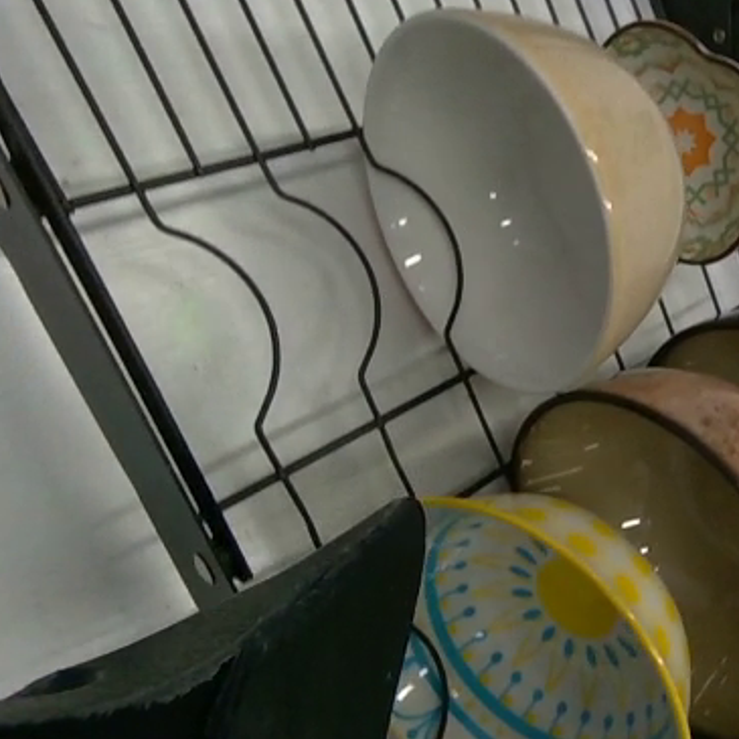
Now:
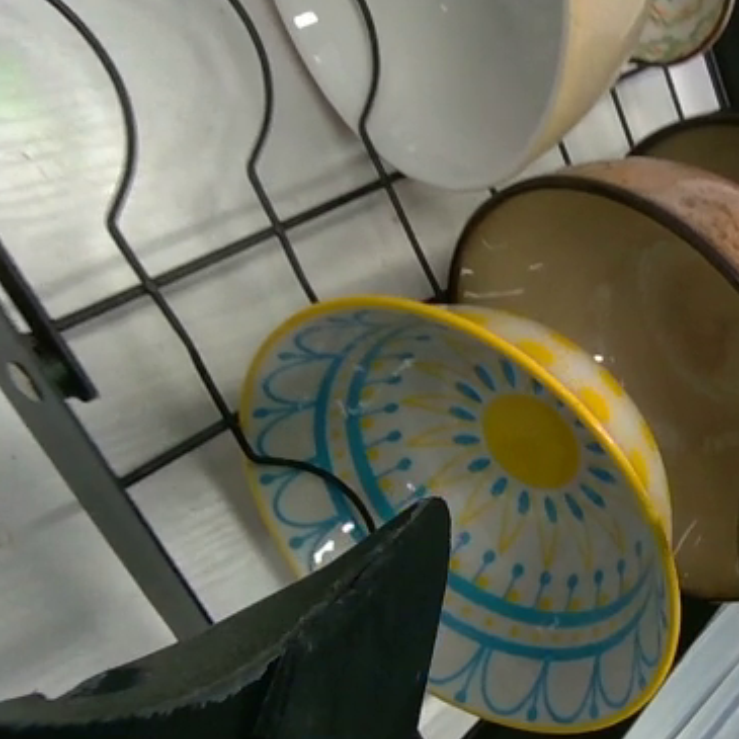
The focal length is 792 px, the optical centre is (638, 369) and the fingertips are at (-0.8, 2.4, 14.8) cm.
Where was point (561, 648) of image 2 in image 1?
out of view
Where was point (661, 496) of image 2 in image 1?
[680, 664]
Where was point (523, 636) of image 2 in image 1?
out of view
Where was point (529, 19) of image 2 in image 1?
[585, 248]
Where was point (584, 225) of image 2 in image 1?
[624, 425]
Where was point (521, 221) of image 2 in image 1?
[572, 420]
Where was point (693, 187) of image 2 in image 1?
[710, 405]
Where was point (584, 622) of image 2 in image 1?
out of view
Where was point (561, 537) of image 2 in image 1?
[600, 681]
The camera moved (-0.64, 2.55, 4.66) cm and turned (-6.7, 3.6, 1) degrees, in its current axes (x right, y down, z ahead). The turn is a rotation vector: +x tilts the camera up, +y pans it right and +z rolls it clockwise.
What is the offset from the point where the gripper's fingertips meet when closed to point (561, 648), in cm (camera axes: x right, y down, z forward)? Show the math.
In image 1: out of view, so can't triangulate
Depth: about 21.5 cm
Right of the camera = (x - centre x) * depth / focal length = (561 - 638) * 21.5 / 792 = -2.1 cm
Down from the camera = (y - centre y) * depth / focal length = (648 - 369) * 21.5 / 792 = 7.6 cm
From the fingertips = (right, down, depth) - fingertips = (-2.1, 7.6, 21.5) - (-0.8, 2.4, 14.8) = (-1.3, 5.2, 6.7) cm
Would closing now pinch that exact spot? no
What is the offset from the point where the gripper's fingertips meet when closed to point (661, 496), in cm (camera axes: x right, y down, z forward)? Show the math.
In image 1: (680, 664)
Lens distortion: small
Without the rotation = (680, 664) rotated by (6.7, -3.6, -1) degrees = (634, 562)
Disparity in y = 562 - 496 = 66 px
Pixels from centre = 562 - 369 = 193 px
Depth = (focal length * move down - pixels from centre * move ahead) / disparity = (792 * 2.55 - 193 * 4.66) / 66 = (2019.6 - 899.38) / 66 = 1120.22 / 66 = 17.0 cm
Right of the camera = (x - centre x) * depth / focal length = (661 - 638) * 17.0 / 792 = 0.5 cm
Down from the camera = (y - centre y) * depth / focal length = (496 - 369) * 17.0 / 792 = 2.7 cm
From the fingertips = (right, down, depth) - fingertips = (0.5, 2.7, 17.0) - (-0.8, 2.4, 14.8) = (1.3, 0.3, 2.2) cm
Would closing now pinch that exact spot? maybe
